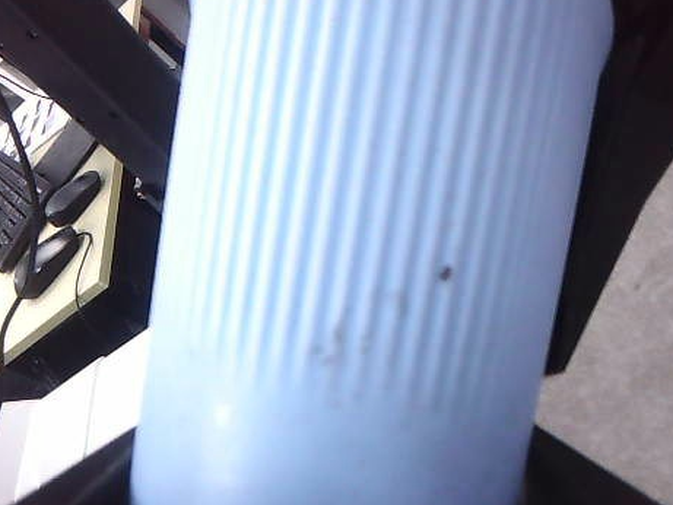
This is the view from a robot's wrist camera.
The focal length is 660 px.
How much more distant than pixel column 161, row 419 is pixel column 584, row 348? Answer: It's 0.256 m deeper.
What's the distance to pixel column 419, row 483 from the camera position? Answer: 0.081 m.
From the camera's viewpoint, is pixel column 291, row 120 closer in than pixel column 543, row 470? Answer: yes
